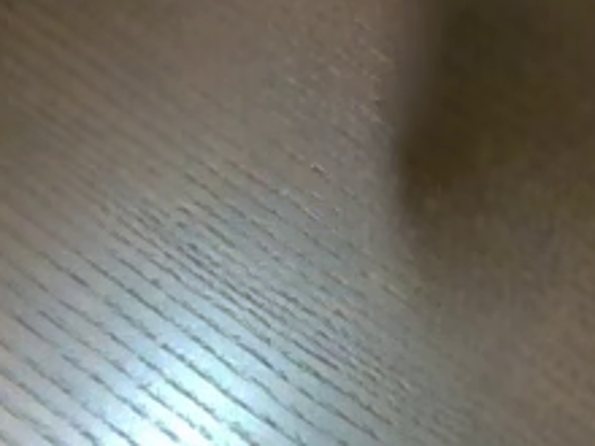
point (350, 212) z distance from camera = 0.214 m
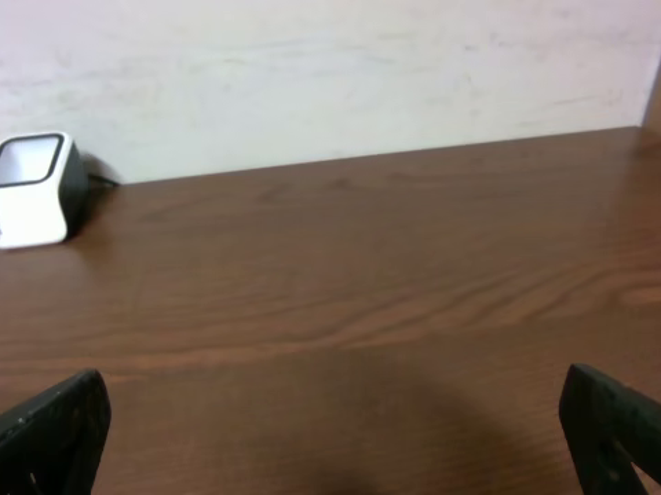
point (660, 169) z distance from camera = 0.526 m
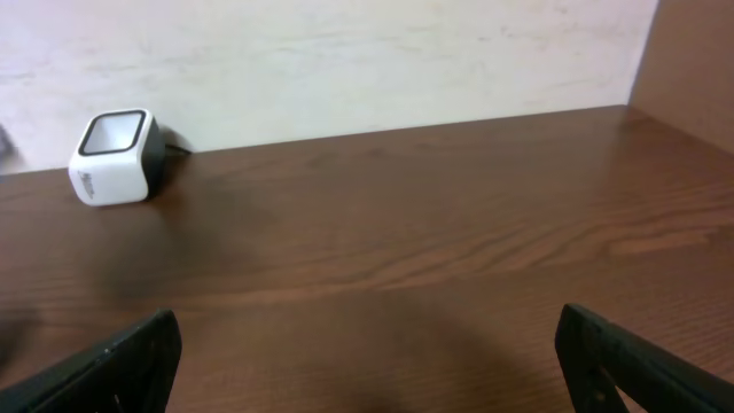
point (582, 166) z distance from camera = 0.473 m
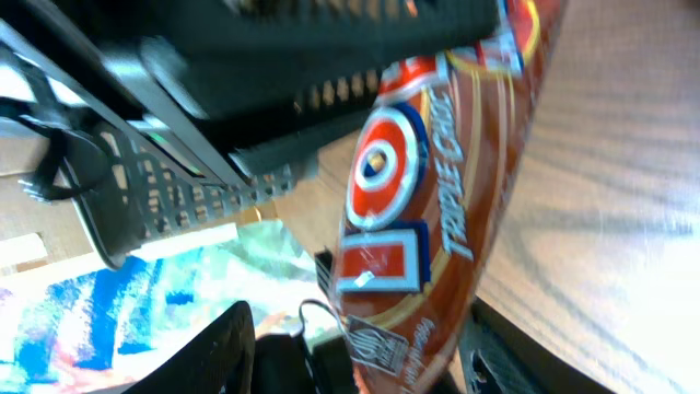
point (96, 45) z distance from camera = 0.071 m
